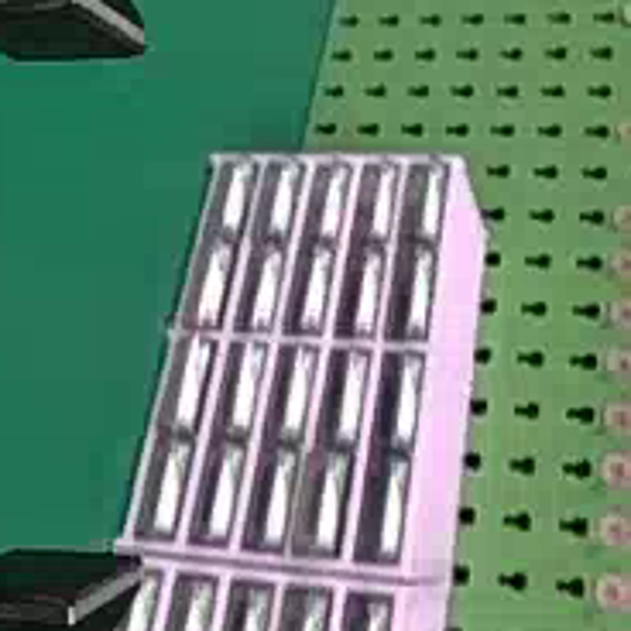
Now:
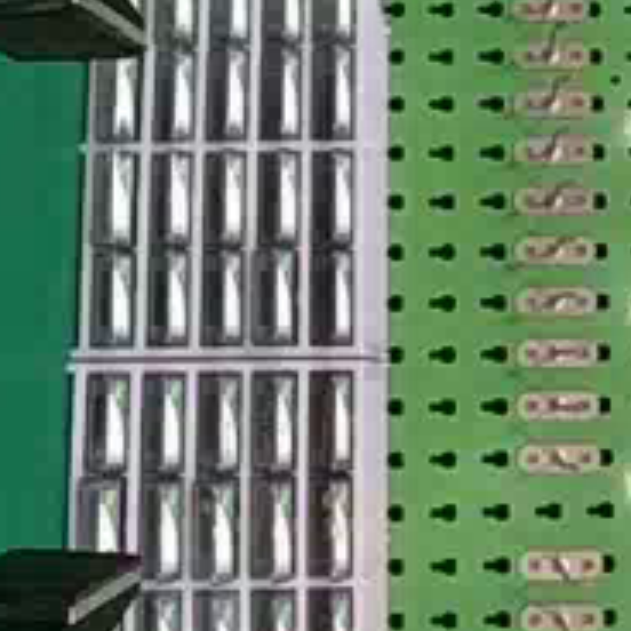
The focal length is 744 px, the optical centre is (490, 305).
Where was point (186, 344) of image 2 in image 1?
[226, 545]
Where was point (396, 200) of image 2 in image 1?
[478, 405]
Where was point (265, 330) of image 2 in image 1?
[307, 540]
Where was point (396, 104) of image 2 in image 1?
[487, 305]
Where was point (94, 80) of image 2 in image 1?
[191, 270]
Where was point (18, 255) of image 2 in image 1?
[75, 436]
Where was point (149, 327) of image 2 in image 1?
[193, 522]
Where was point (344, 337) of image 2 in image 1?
[390, 555]
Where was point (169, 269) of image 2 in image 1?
[224, 462]
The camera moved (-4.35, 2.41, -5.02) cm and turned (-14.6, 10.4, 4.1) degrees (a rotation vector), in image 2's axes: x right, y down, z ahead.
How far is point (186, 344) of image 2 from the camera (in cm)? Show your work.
In image 1: (226, 545)
Lens distortion: small
Without the rotation = (226, 545) rotated by (14.6, -10.4, -4.1) degrees = (93, 382)
Disparity in x = 93 - 186 = -93 px
Pixels from centre = 93 - 490 = -397 px
Depth = (focal length * move right - pixels from centre * move ahead) / disparity = (744 * (-4.35) - (-397) * (-5.02)) / (-93) = (-3236.4 - 1992.94) / (-93) = -5229.34 / (-93) = 56.2 cm
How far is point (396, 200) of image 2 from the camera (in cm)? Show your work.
In image 1: (478, 405)
Lens distortion: small
Without the rotation = (478, 405) rotated by (14.6, -10.4, -4.1) degrees = (341, 220)
Disparity in x = 341 - 396 = -55 px
Pixels from centre = 341 - 490 = -149 px
Depth = (focal length * move right - pixels from centre * move ahead) / disparity = (744 * (-4.35) - (-149) * (-5.02)) / (-55) = (-3236.4 - 747.98) / (-55) = -3984.38 / (-55) = 72.4 cm
